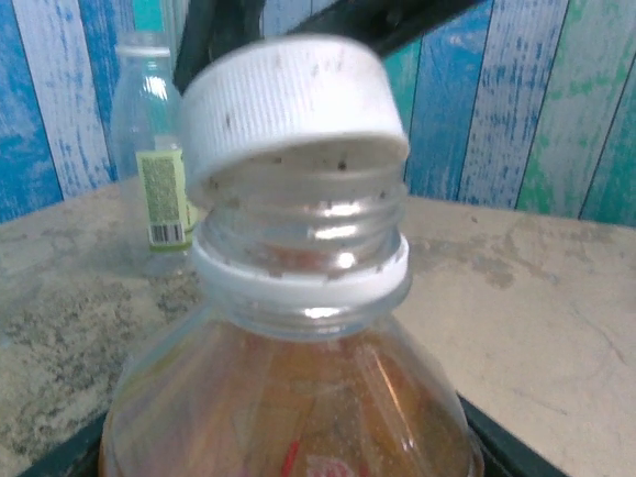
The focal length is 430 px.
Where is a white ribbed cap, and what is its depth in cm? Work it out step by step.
Pixel: (280, 96)
Endpoints: (270, 40), (298, 167)
Size in pixels = sqrt((298 - 270)^2 + (167 - 40)^2) = 130 px
Real size ≈ 1.9 cm
Depth = focal length * real size / size in pixels = 430 * 1.9 / 130 = 6.3 cm
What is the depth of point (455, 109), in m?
0.593
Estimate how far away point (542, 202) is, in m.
0.598
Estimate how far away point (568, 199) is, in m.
0.582
